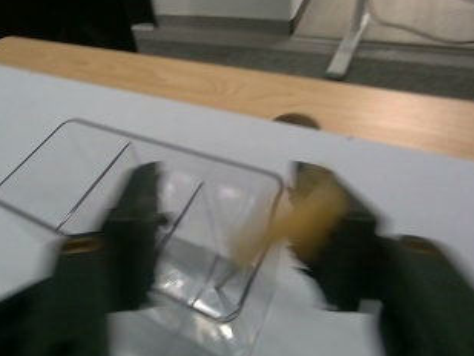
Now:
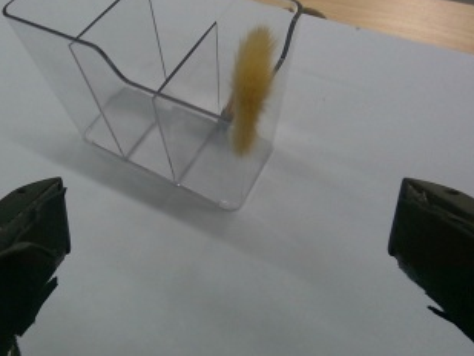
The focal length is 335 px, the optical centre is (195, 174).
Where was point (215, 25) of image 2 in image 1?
[202, 185]
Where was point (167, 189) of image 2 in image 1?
[168, 338]
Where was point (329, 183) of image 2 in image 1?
[340, 324]
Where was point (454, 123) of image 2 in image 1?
[466, 241]
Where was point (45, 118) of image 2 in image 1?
[44, 257]
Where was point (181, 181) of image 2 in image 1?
[182, 332]
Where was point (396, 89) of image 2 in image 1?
[398, 204]
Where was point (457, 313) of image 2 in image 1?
on the gripper
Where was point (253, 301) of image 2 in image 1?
out of view
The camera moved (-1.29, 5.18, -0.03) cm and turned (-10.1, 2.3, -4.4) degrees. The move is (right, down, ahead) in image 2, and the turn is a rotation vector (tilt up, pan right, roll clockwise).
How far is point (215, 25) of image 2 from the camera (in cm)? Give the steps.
Match in image 1: (202, 185)
Lens distortion: small
With the camera's turn undone = (202, 185) rotated by (10.1, -2.3, 4.4) degrees = (190, 126)
Shift in y = 126 - 25 = 101 px
Pixels from centre = 126 - 174 = -48 px
Depth = (focal length * move down - pixels from centre * move ahead) / shift = (335 * 5.18 - (-48) * (-0.03)) / 101 = (1735.3 - 1.44) / 101 = 1733.86 / 101 = 17.2 cm
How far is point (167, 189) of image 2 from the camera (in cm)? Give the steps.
Match in image 1: (168, 338)
Lens distortion: small
With the camera's turn undone = (168, 338) rotated by (10.1, -2.3, 4.4) degrees = (147, 268)
Shift in y = 268 - 189 = 79 px
Pixels from centre = 268 - 174 = 94 px
Depth = (focal length * move down - pixels from centre * move ahead) / shift = (335 * 5.18 - 94 * (-0.03)) / 79 = (1735.3 - (-2.82)) / 79 = 1738.12 / 79 = 22.0 cm
